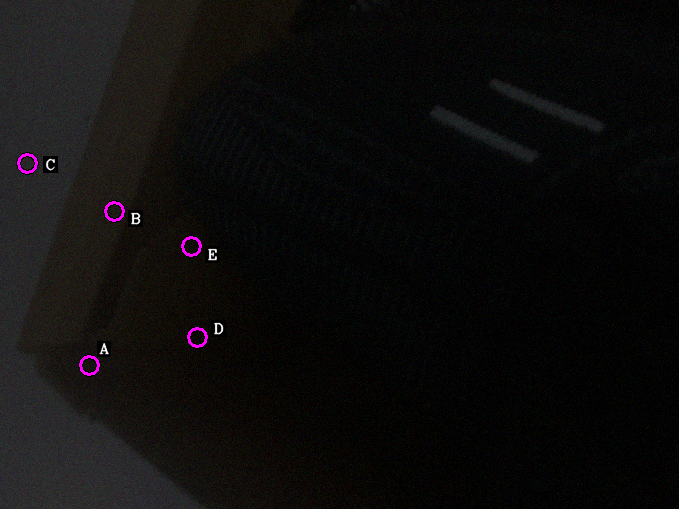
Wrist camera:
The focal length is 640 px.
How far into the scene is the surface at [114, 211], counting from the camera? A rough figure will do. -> Approx. 19cm
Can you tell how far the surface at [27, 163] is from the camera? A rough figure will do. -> Approx. 47cm
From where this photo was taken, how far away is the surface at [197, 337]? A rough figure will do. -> Approx. 23cm
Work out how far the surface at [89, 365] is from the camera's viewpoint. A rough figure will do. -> Approx. 19cm
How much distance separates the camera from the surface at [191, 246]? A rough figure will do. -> Approx. 21cm
